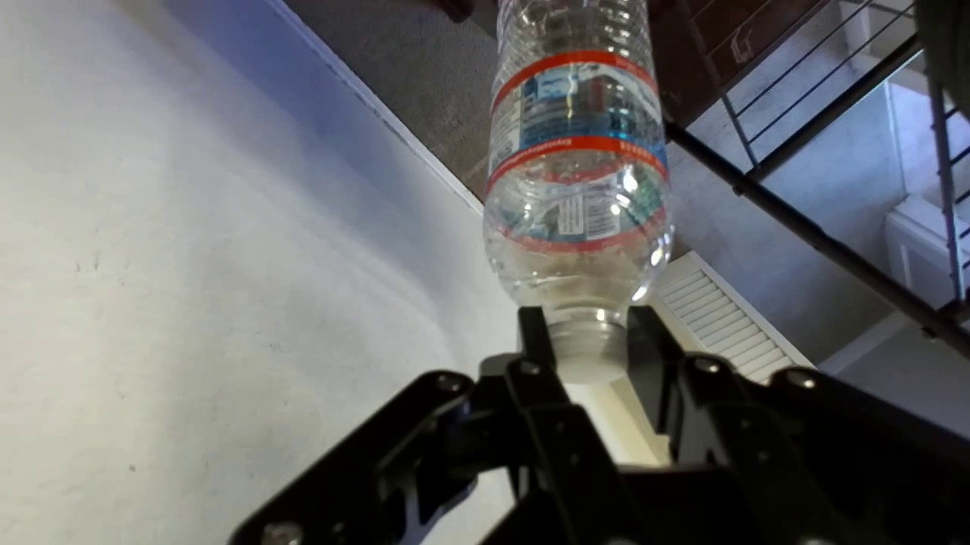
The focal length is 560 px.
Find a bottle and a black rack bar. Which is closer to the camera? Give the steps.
Bottle: at (577, 218), depth ≈ 17.1 cm
Black rack bar: at (941, 326), depth ≈ 32.0 cm
Depths: 17.1 < 32.0
Closer to the camera: bottle
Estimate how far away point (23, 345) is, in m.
0.213
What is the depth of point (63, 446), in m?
0.199
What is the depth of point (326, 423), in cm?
32.9
